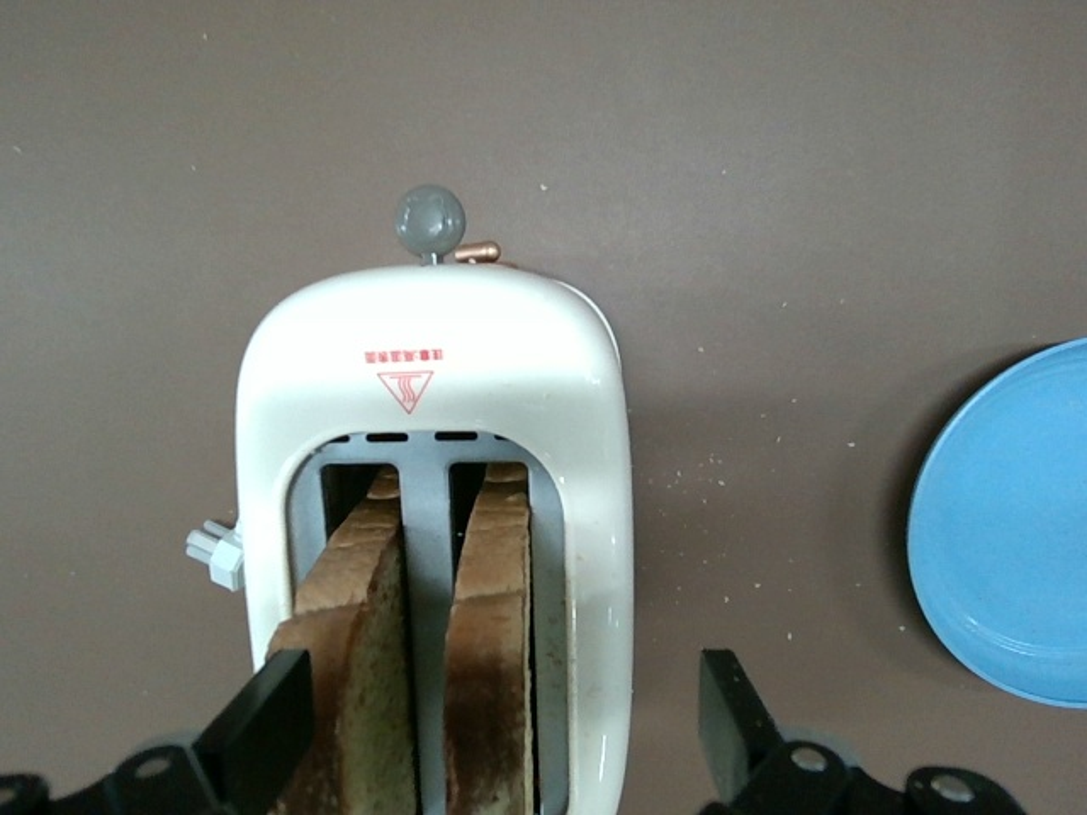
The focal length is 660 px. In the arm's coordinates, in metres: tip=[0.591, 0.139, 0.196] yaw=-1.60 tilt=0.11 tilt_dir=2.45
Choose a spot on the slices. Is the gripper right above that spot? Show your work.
Slices: at (488, 663)
Spot straight below the gripper: (508, 663)
Error right in the image ~ -0.002 m
Error up in the image ~ 0.008 m
Image right, in the arm's axes = (cos(yaw), sin(yaw)) = (cos(-1.60), sin(-1.60)) = (-0.029, -1.000)
Image up, in the arm's axes = (-sin(yaw), cos(yaw)) = (1.000, -0.029)
Move = error right * image right + error up * image up = -0.002 * (-0.029, -1.000) + 0.008 * (1.000, -0.029) = (0.008, 0.002) m
New position = tip + move = (0.591, 0.139) + (0.008, 0.002) = (0.599, 0.141) m
Distance to move = sqrt(0.008**2 + 0.002**2) = 0.008 m
Lined up (within 0.02 m)? 0.008 < 0.02, so yes
